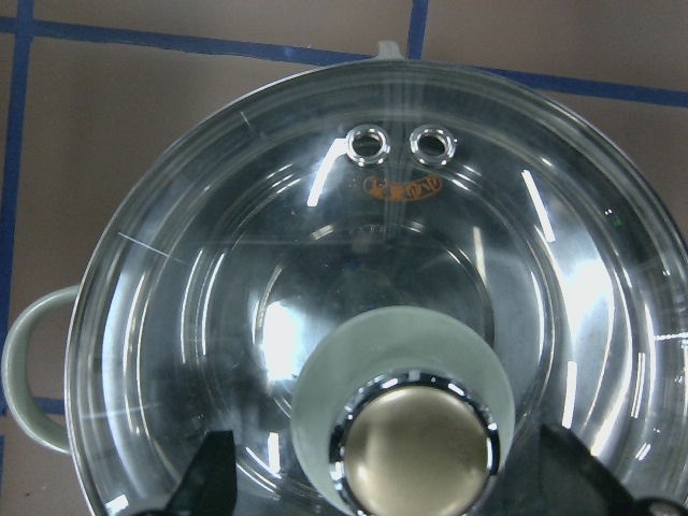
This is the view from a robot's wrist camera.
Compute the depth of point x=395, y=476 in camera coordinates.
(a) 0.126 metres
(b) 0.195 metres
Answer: (a) 0.126 metres
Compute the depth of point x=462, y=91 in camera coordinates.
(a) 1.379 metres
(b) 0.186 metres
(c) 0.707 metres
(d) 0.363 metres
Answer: (b) 0.186 metres
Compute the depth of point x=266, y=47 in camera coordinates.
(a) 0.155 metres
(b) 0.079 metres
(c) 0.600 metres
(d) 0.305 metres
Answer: (d) 0.305 metres
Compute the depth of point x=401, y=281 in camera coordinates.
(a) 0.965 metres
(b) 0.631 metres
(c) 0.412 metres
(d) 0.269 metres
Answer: (d) 0.269 metres
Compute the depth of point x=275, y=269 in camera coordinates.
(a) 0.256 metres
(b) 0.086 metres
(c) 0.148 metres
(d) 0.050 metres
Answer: (a) 0.256 metres
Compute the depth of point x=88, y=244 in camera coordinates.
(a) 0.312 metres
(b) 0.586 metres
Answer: (a) 0.312 metres
